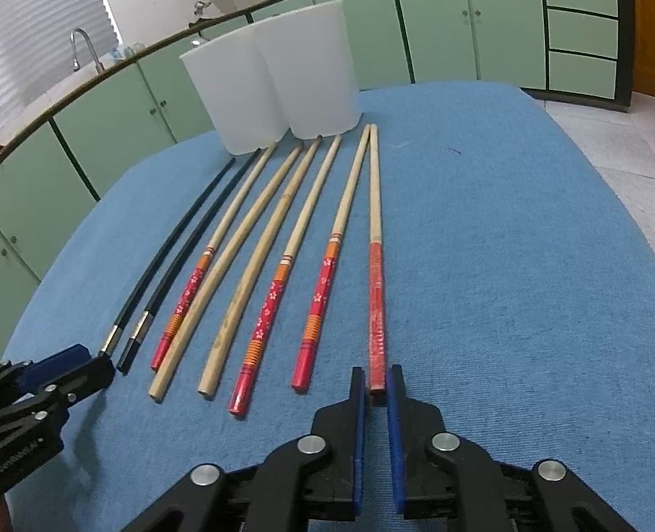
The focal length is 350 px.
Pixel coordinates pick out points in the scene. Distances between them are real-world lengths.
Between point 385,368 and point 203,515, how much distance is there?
0.293ft

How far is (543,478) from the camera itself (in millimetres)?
51

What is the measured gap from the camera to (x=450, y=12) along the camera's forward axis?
129.2 centimetres

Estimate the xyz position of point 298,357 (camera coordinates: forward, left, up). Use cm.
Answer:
(14.1, 1.3, -3.8)

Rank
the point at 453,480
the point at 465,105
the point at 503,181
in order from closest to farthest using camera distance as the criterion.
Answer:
the point at 453,480 → the point at 503,181 → the point at 465,105

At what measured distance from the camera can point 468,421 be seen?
10.2 centimetres

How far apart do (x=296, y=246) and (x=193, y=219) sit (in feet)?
0.403

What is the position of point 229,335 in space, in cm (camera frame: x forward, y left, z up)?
(16.1, 4.8, -3.3)

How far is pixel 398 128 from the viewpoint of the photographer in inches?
10.94

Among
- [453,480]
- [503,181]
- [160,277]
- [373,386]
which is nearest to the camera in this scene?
[453,480]

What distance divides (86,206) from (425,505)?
1595mm

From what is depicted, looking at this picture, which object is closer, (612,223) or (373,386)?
(373,386)

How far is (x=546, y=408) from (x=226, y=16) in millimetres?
2280

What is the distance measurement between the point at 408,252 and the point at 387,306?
0.034 m

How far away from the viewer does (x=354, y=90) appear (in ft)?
0.929

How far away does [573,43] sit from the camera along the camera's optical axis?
1074 mm

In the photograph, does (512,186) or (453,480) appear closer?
(453,480)

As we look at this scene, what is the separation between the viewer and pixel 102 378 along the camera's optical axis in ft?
0.545

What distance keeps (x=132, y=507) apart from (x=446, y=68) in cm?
197.2

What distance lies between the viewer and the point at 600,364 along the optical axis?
0.096 m

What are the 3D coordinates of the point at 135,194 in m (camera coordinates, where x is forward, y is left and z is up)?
(0.384, 0.246, 0.093)

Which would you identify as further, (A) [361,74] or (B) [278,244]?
(A) [361,74]

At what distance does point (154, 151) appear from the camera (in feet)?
4.725
